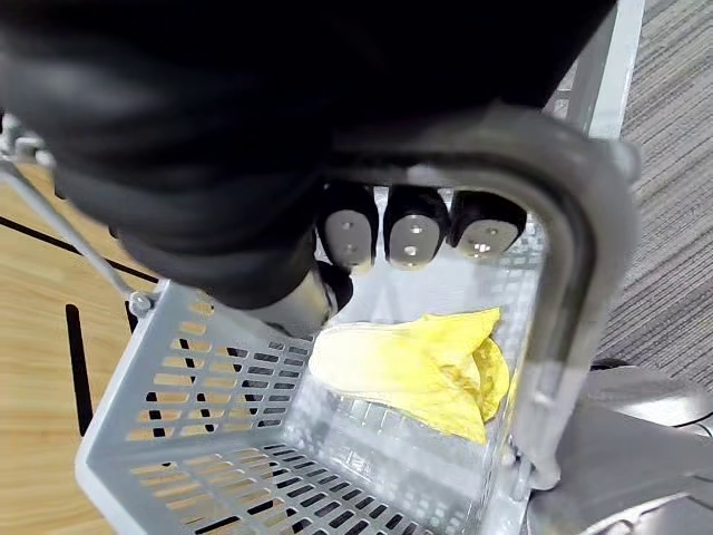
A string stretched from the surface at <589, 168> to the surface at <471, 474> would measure 12.1 in.
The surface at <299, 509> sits 10.4 in from the camera.
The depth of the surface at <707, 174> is 20.6 in.
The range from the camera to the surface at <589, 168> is 2.0 in.
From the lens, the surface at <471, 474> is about 11.3 in away.
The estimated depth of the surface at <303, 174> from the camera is 2.4 in.
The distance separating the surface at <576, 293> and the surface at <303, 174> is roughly 2.2 in.
